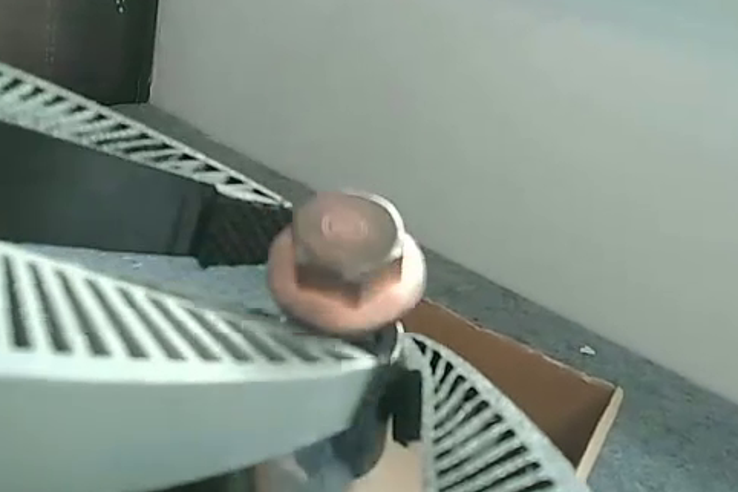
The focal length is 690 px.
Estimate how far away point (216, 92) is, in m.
0.684
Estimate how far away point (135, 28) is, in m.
0.734
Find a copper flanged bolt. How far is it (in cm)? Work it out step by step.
Location: (346, 272)
Endpoints: (278, 304), (403, 229)
Span in pixels = √((403 - 278)² + (304 - 229)²) = 146 px
Real span ≈ 2.3 cm
Depth = focal length · real span / span in pixels = 690 · 2.3 / 146 = 10.9 cm
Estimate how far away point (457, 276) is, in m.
0.536
